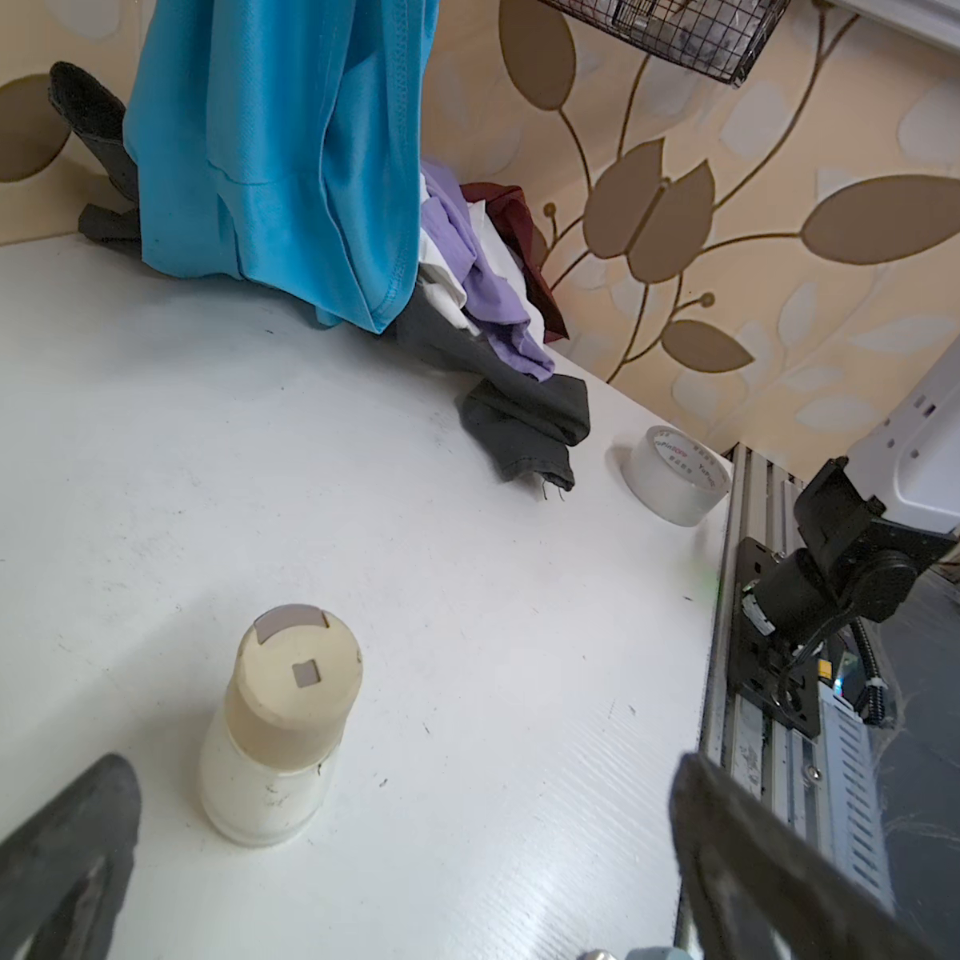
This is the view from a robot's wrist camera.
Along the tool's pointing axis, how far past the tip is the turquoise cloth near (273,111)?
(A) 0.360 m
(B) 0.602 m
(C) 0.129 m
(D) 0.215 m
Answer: A
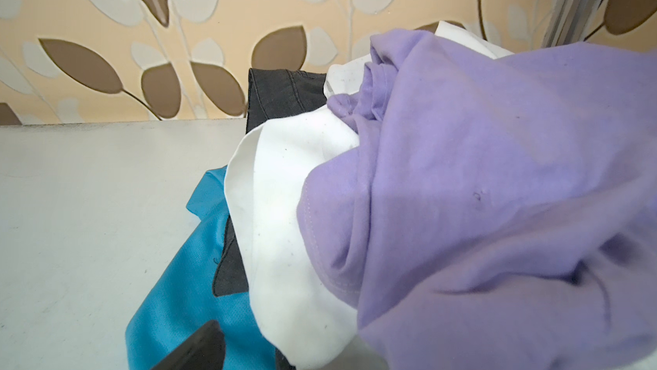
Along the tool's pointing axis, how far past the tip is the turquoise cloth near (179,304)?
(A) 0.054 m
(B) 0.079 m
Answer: B
